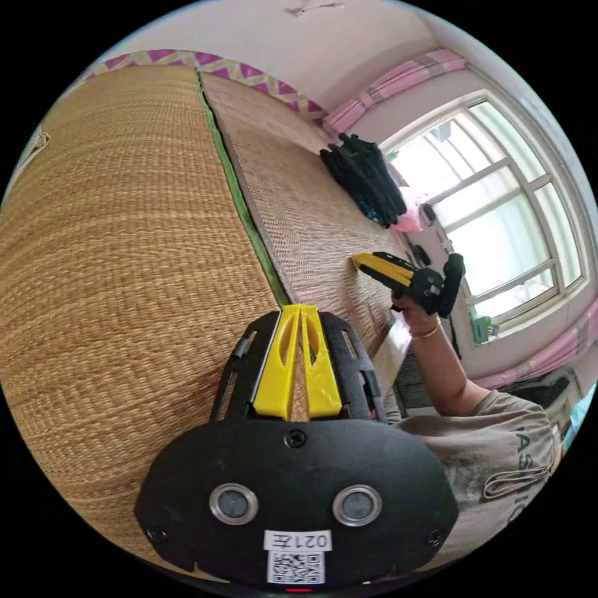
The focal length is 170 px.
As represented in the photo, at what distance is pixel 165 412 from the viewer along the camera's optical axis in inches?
4.47

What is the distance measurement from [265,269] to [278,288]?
0.116 feet

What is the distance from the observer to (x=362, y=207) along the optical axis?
73.6 cm

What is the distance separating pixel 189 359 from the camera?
0.495 ft

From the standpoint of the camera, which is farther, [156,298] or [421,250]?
[421,250]

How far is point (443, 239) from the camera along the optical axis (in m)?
1.46

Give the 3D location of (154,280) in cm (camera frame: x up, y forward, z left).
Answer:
(2.5, 14.9, 16.0)

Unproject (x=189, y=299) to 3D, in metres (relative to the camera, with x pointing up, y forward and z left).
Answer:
(0.005, 0.172, 0.126)

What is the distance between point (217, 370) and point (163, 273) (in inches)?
4.88

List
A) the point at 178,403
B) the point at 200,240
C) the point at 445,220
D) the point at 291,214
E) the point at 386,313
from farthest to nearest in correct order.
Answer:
the point at 445,220 > the point at 386,313 > the point at 291,214 > the point at 200,240 > the point at 178,403

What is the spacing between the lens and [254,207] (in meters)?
0.29

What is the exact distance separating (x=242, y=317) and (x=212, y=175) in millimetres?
270

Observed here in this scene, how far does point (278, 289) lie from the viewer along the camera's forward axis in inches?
10.43

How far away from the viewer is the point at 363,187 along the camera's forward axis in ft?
2.32

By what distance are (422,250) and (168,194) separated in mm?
2002

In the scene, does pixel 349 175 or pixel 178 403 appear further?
pixel 349 175

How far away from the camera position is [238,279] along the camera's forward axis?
22.5 centimetres

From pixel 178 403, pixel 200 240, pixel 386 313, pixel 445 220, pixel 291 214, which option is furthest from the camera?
pixel 445 220

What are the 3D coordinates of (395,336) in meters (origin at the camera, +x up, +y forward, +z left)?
(-0.100, 0.480, -0.281)

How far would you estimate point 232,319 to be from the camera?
0.655 ft

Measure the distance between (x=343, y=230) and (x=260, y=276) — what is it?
1.228ft

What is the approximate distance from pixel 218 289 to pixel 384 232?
0.99m
